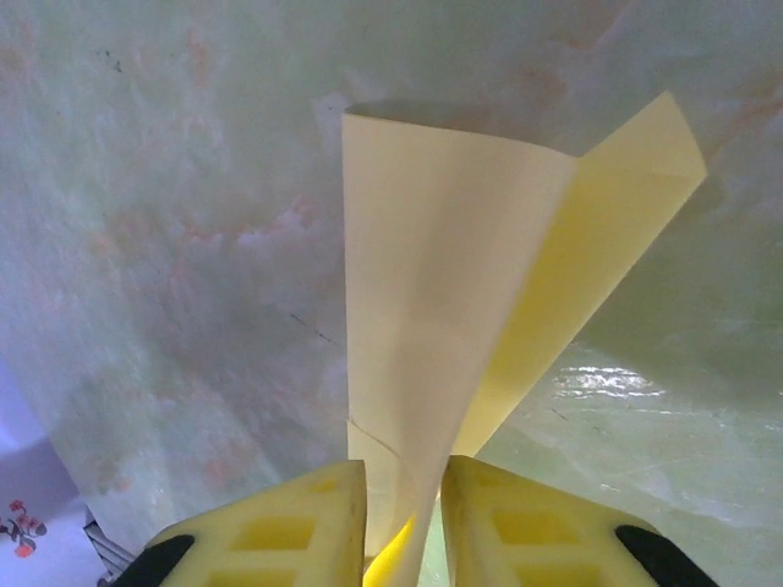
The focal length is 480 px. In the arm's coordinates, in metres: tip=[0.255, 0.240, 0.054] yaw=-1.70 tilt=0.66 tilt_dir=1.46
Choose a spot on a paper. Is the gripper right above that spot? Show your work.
Paper: pixel (449, 208)
Spot straight below the gripper: (498, 381)
Gap right in the picture ≈ -0.015 m
Gap up in the picture ≈ 0.043 m
Picture right, in the arm's axes = (cos(yaw), sin(yaw)) = (cos(-1.70), sin(-1.70)) = (-0.129, -0.992)
Picture up, in the arm's axes = (-sin(yaw), cos(yaw)) = (0.992, -0.129)
Move = gap right · picture right + gap up · picture up = -0.015 · (-0.129, -0.992) + 0.043 · (0.992, -0.129) = (0.045, 0.009) m
New position = tip + move = (0.255, 0.240) + (0.045, 0.009) = (0.300, 0.249) m
Length of the move = √(0.045² + 0.009²) = 0.046 m
Lined up (within 0.02 m)? 0.046 ≥ 0.02, so no
